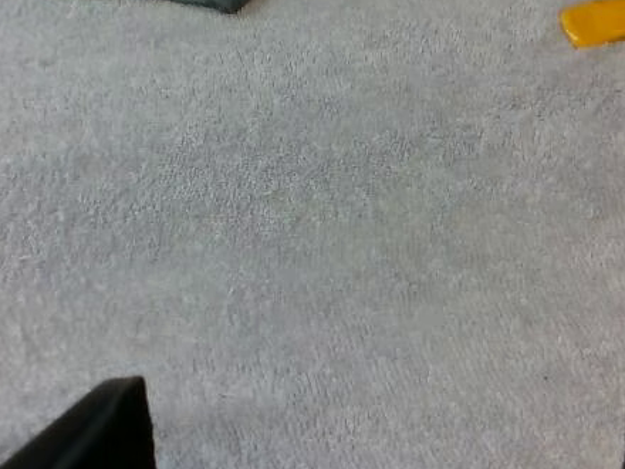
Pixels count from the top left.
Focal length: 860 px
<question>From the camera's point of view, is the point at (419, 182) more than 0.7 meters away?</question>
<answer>No.</answer>
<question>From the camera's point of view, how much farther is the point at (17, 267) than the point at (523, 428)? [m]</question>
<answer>0.083</answer>
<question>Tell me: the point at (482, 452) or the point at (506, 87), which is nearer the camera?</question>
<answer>point at (482, 452)</answer>
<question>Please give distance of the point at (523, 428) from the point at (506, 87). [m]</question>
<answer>0.164</answer>
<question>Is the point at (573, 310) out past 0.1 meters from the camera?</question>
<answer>Yes.</answer>
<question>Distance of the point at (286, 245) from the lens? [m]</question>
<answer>0.350</answer>
